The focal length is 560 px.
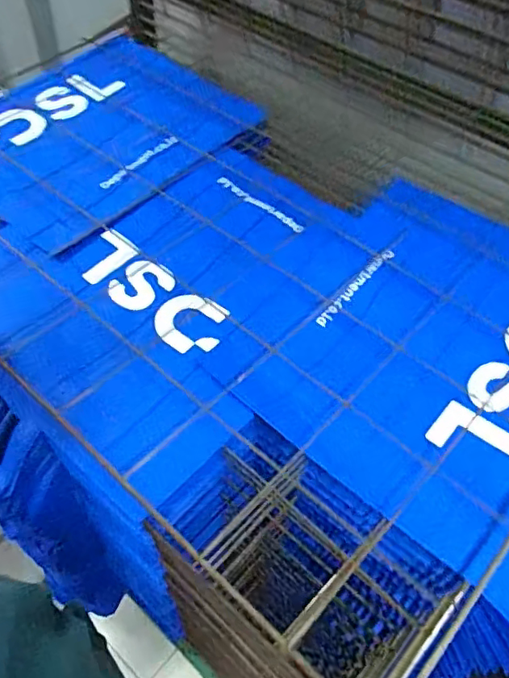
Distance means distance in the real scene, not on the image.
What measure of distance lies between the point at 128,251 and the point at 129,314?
0.111 m

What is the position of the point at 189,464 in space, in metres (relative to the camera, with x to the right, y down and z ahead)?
(-0.071, 0.138, 0.599)

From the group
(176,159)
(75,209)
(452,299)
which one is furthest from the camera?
(176,159)

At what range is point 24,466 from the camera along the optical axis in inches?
25.97

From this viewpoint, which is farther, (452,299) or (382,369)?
(452,299)

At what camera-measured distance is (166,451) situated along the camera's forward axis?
601 millimetres

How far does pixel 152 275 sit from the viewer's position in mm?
734

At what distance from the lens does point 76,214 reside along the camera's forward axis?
2.641 feet

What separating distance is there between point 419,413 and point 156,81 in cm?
76.2

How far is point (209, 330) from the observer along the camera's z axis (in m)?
0.687

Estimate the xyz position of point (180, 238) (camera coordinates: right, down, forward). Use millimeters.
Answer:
(-105, -140, 783)

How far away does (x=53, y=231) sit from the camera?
784mm

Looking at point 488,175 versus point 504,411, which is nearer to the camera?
point 504,411

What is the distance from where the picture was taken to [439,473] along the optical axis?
583 mm

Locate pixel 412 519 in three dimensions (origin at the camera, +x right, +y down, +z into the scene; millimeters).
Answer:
(157, 181, 561)

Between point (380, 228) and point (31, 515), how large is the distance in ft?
1.978

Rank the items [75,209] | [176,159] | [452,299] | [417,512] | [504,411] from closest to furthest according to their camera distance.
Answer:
[417,512] → [504,411] → [452,299] → [75,209] → [176,159]

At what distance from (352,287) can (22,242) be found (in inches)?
17.95

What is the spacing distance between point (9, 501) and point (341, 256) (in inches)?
21.19

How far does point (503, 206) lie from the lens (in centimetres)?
82.8

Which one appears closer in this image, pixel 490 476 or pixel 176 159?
pixel 490 476

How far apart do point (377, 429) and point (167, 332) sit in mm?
264

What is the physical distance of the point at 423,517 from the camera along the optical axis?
56.1 cm
